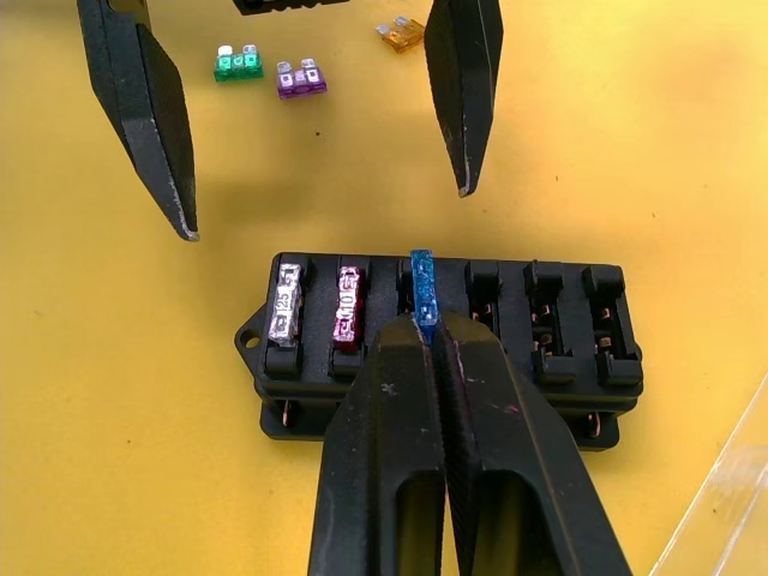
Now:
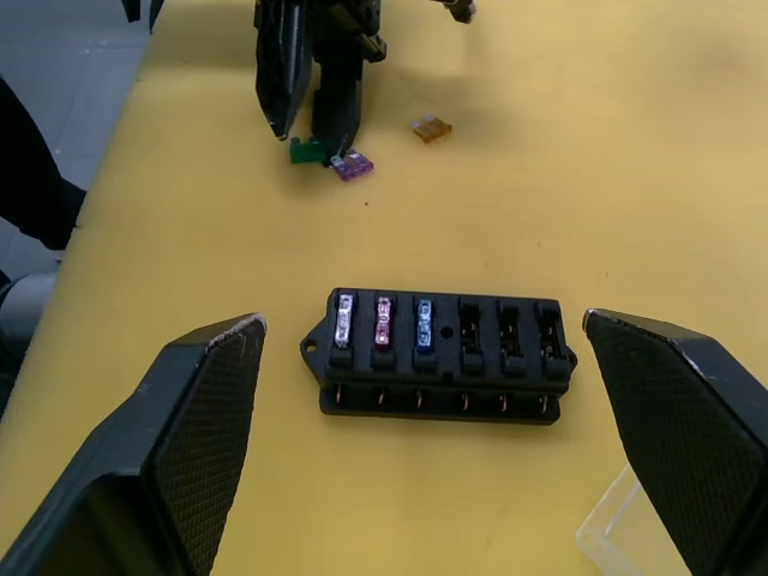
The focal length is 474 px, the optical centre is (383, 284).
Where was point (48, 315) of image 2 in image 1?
out of view
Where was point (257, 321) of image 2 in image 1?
on the gripper
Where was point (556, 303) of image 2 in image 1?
[618, 270]
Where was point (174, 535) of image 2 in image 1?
on the gripper
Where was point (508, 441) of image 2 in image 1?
hidden
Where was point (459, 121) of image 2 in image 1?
hidden
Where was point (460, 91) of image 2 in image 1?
out of view
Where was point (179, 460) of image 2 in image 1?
on the gripper
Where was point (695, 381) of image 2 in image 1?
on the gripper
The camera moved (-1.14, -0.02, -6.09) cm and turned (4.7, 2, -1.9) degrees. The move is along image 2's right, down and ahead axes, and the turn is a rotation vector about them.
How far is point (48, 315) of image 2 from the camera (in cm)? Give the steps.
Same point in image 1: out of view, so can't triangulate
Depth by eye ≈ 21.5 cm
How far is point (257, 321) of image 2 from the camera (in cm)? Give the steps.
Same point in image 1: it moves with the camera, so can't triangulate
Depth by eye ≈ 10.0 cm
